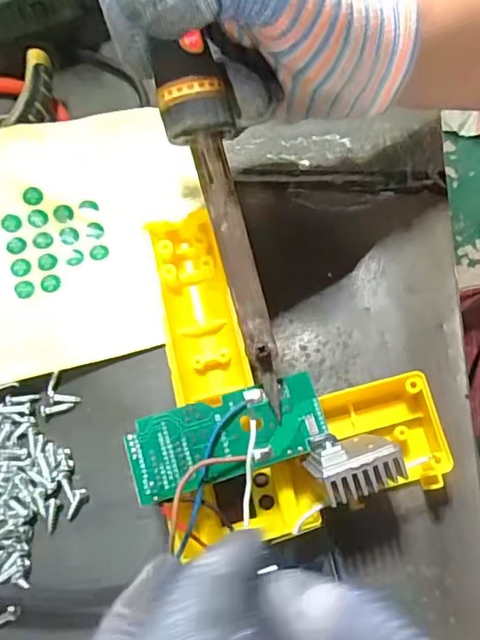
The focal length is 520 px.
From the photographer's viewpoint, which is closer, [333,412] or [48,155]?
[333,412]

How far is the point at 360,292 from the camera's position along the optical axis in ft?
0.87

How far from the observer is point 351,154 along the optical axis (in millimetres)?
301

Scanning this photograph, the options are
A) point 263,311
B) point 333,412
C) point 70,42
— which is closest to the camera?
point 263,311

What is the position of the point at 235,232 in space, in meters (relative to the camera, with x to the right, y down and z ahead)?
(0.001, -0.031, 0.202)

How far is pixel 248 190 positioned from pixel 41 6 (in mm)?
157

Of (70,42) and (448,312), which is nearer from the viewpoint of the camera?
(448,312)

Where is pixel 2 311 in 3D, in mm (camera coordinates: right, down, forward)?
(-106, -1, 273)

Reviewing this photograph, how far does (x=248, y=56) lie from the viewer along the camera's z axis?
225 mm

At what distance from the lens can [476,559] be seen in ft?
0.68

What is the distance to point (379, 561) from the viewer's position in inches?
8.23

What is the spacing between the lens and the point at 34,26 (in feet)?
1.11

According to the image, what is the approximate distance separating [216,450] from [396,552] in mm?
90

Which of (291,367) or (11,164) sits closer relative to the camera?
(291,367)

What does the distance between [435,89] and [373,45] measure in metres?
0.06

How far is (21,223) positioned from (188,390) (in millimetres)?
125

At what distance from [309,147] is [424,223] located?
0.08 m

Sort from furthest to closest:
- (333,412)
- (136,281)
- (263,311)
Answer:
(136,281), (333,412), (263,311)

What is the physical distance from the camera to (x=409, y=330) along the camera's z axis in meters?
0.25

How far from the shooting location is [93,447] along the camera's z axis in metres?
0.25

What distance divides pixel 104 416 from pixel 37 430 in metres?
0.03

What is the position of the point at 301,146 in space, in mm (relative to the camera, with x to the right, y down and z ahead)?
(40, -96, 306)

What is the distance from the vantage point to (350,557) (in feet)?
0.69
